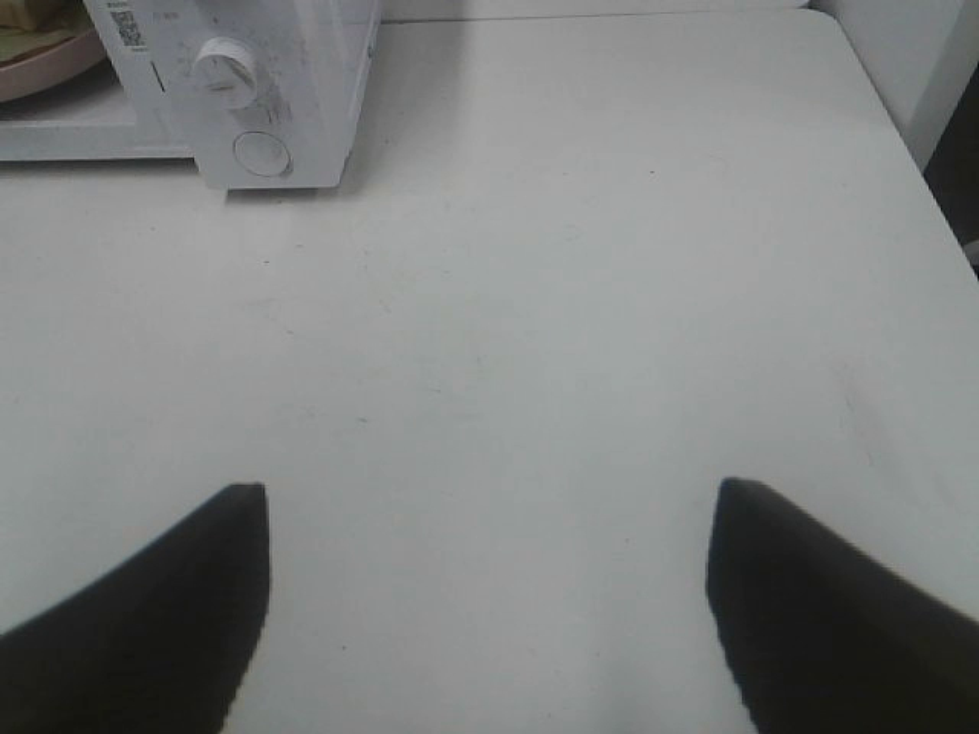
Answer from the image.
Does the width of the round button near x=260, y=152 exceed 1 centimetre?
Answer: yes
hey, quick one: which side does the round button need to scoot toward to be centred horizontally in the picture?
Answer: right
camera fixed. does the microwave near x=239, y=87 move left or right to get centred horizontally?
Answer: right
